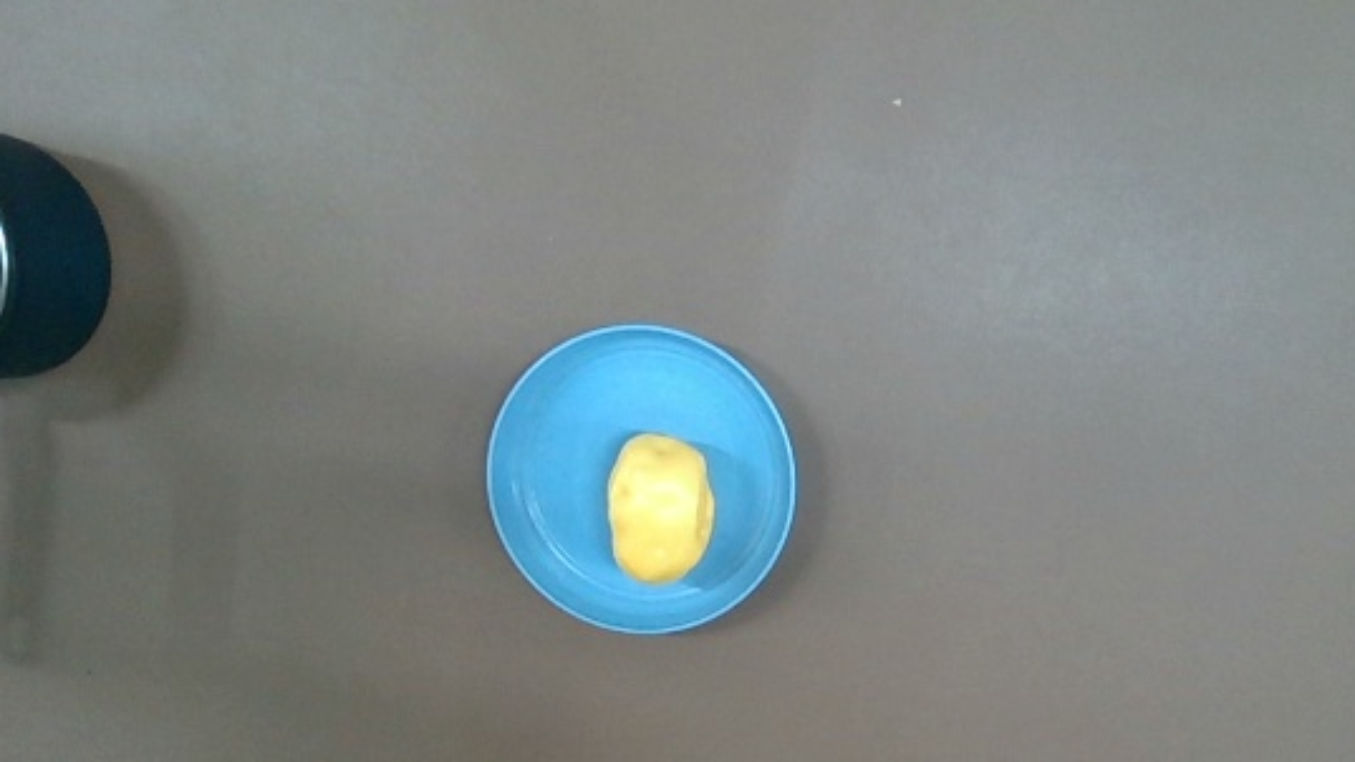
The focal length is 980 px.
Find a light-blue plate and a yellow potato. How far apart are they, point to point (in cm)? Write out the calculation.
Light-blue plate: pixel (609, 384), depth ≈ 62.7 cm
Yellow potato: pixel (659, 495), depth ≈ 58.5 cm
Difference in the image plane ≈ 8.0 cm
Depth difference = 62.7 - 58.5 = 4.2 cm
Straight-line distance = √(difference in the image plane² + depth difference²) = √(8.0² + 4.2²) = 9.0 cm
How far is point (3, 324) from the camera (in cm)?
57.9
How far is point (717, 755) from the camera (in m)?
0.669
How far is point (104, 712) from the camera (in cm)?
70.0
